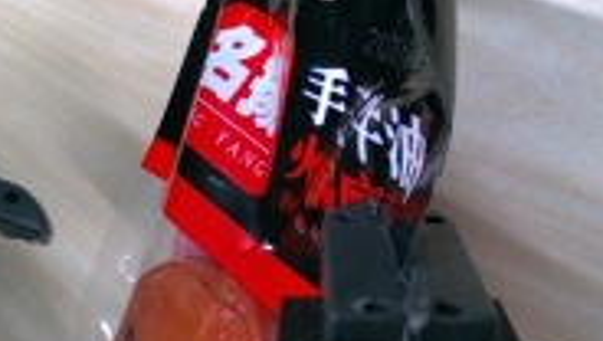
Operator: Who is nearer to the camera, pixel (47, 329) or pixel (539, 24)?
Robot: pixel (539, 24)
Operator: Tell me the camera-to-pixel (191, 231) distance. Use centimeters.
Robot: 12.9
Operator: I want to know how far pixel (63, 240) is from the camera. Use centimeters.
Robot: 22.0
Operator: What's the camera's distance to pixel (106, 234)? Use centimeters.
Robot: 21.1
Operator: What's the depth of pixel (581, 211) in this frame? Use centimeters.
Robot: 14.4
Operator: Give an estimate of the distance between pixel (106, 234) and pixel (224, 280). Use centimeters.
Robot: 10.5
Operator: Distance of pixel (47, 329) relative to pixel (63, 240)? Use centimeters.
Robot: 2.7
